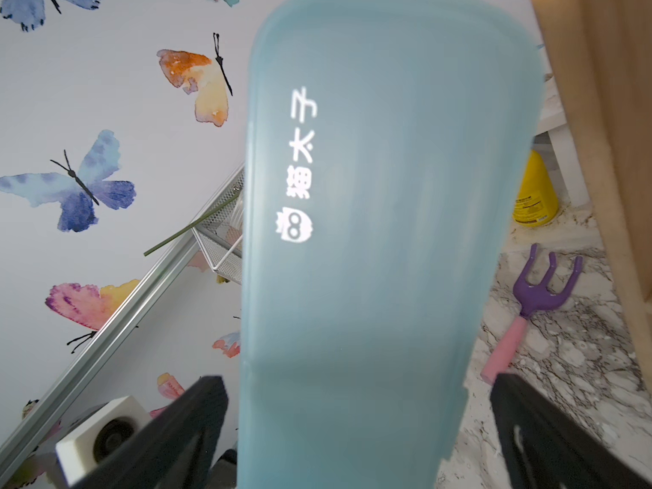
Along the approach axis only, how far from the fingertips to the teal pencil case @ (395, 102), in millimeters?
10 mm
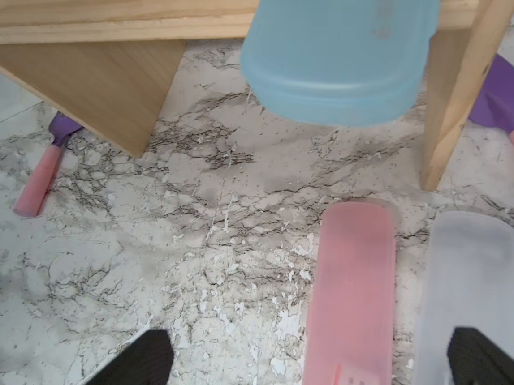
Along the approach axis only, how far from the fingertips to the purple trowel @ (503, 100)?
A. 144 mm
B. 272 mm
B
